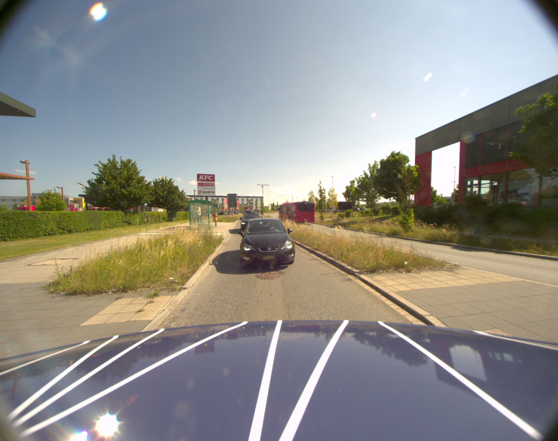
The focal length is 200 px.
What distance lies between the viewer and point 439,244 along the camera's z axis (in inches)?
406

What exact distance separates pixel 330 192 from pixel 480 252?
115ft

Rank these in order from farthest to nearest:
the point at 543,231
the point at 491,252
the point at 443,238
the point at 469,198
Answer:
the point at 469,198
the point at 543,231
the point at 443,238
the point at 491,252

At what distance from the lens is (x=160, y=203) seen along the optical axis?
92.7 feet

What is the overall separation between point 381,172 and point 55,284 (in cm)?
2648

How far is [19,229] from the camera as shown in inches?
375

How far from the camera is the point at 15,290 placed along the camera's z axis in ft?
13.8

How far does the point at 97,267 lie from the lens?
4770 mm

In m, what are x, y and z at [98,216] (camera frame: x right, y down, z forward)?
(-13.51, -0.50, 14.60)

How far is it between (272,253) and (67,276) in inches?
190

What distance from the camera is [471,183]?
2355 cm

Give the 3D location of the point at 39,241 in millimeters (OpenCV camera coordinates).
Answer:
(-12434, 953, 10125)

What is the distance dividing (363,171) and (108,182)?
29.1 meters

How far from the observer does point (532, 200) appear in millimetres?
17776

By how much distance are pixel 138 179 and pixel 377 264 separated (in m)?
21.6

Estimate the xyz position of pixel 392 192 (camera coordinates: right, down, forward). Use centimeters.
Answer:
(1373, -372, 2384)

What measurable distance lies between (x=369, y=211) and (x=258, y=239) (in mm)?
31820

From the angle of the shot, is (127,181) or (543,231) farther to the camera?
(127,181)

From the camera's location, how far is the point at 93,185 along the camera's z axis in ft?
56.0

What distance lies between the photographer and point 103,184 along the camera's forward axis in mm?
18131

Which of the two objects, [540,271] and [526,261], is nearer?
[540,271]

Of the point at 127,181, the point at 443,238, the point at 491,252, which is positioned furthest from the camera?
the point at 127,181

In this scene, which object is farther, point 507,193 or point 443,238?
point 507,193
